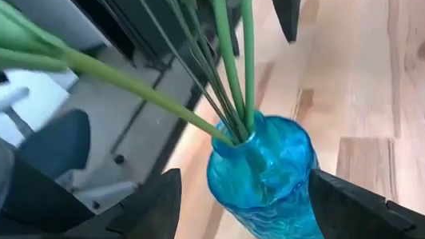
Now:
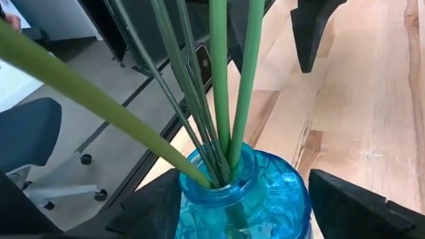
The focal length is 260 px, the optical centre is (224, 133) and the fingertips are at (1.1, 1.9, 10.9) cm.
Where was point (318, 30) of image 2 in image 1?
[295, 3]
